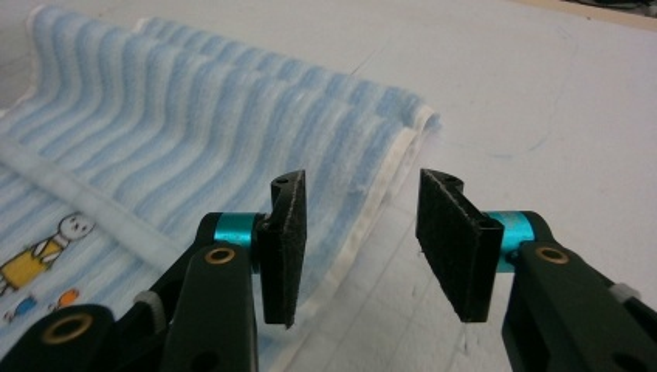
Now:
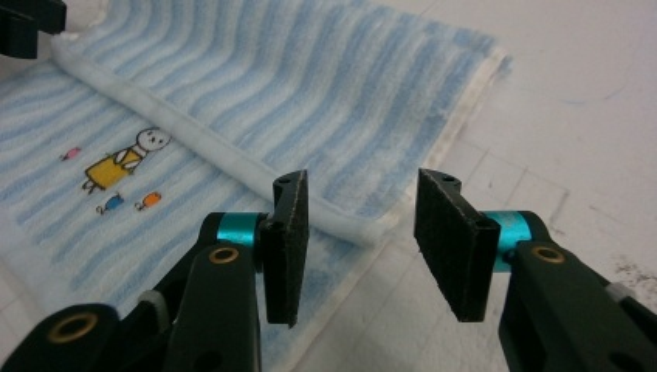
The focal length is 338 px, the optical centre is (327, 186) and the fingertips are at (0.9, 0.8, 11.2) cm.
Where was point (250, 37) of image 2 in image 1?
[178, 111]
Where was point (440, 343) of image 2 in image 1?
out of view
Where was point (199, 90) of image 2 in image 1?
[125, 170]
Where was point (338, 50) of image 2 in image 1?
[262, 123]
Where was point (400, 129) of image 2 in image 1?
[324, 204]
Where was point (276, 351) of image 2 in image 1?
out of view
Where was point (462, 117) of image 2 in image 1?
[381, 191]
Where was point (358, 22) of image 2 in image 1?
[280, 95]
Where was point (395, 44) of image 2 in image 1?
[316, 116]
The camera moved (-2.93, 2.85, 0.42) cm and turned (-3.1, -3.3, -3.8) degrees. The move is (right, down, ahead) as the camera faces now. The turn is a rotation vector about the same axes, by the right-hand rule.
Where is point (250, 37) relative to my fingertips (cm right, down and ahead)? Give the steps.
Same point in image 1: (178, 111)
Lens distortion: small
Without the rotation = (178, 111) rotated by (3.1, 3.3, 3.8) degrees = (205, 84)
Disparity in y = 84 - 37 = 47 px
Pixels from centre = 84 - 186 = -102 px
Depth = (focal length * move down - pixels from centre * move ahead) / disparity = (338 * 2.85 - (-102) * 0.42) / 47 = (963.3 - (-42.84)) / 47 = 1006.14 / 47 = 21.4 cm
Right of the camera = (x - centre x) * depth / focal length = (250 - 327) * 21.4 / 338 = -4.9 cm
Down from the camera = (y - centre y) * depth / focal length = (37 - 186) * 21.4 / 338 = -9.4 cm
Offset = (right, down, depth) - fingertips = (-4.9, -9.4, 21.4) - (0.9, 0.8, 11.2) = (-5.8, -10.2, 10.2) cm
Between the fingers? no
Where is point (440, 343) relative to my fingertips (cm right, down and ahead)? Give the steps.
Same point in image 1: out of view, so can't triangulate
Estimated depth ~ 12.0 cm
Right of the camera = (x - centre x) * depth / focal length = (440 - 327) * 12.0 / 338 = 4.0 cm
Down from the camera = (y - centre y) * depth / focal length = (343 - 186) * 12.0 / 338 = 5.6 cm
Offset = (right, down, depth) - fingertips = (4.0, 5.6, 12.0) - (0.9, 0.8, 11.2) = (3.1, 4.8, 0.8) cm
Between the fingers? no
